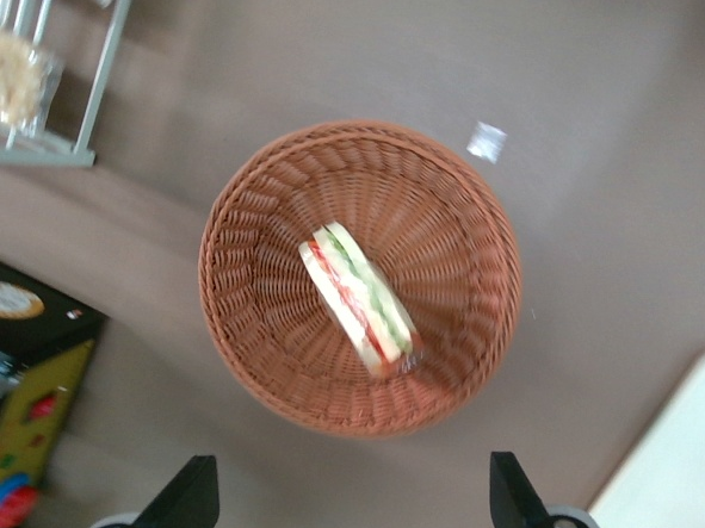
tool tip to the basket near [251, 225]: 12.7 in
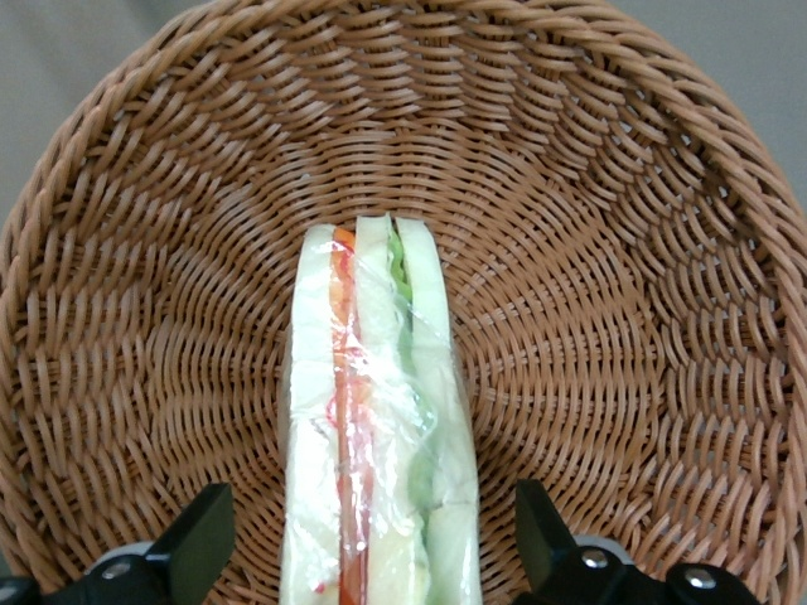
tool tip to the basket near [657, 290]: 5.1 in
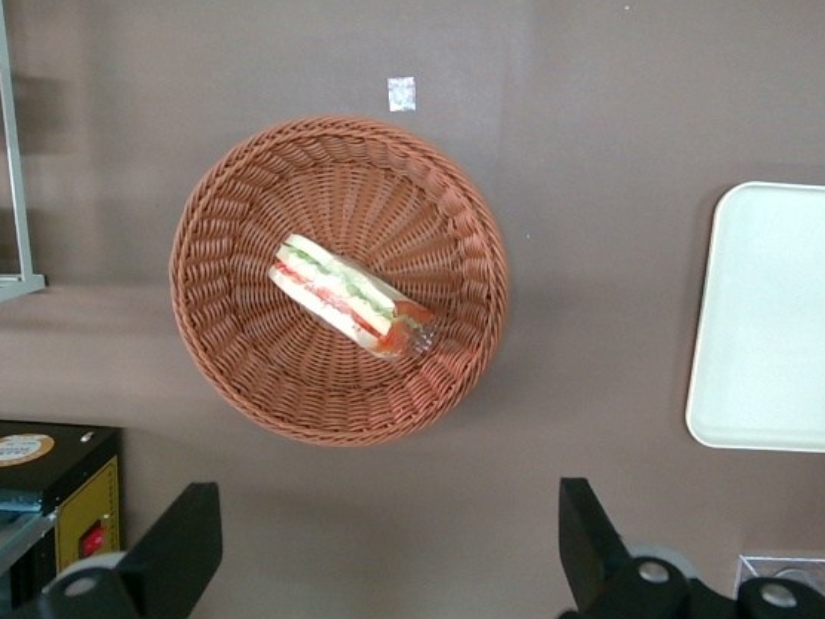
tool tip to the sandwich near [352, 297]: 12.2 in
